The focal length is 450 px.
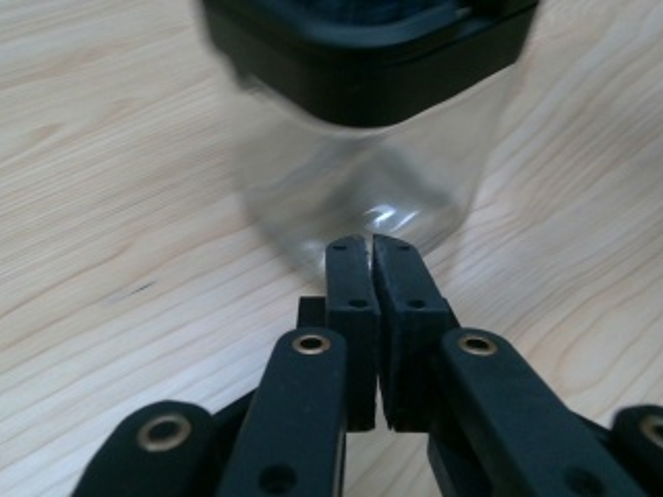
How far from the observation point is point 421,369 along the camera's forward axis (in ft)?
0.27

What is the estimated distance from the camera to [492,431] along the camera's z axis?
0.181 feet

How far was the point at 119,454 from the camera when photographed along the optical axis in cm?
5.3

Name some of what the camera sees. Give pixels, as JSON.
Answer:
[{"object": "jar", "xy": [371, 177]}]

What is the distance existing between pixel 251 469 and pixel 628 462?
45mm

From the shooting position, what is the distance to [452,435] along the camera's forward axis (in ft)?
0.23

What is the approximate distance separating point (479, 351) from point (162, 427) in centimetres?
4.8

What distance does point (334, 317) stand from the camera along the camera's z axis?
0.08 meters

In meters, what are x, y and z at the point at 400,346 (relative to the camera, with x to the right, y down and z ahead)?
(0.012, 0.017, 0.080)

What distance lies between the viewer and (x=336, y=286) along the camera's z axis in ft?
0.29

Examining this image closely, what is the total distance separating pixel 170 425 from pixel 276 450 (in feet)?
0.06

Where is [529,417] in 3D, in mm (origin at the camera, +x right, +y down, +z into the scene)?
(25, 21, 56)

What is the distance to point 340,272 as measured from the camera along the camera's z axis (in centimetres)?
9.6

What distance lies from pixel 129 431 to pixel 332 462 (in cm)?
2.7

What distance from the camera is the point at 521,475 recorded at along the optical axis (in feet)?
0.16
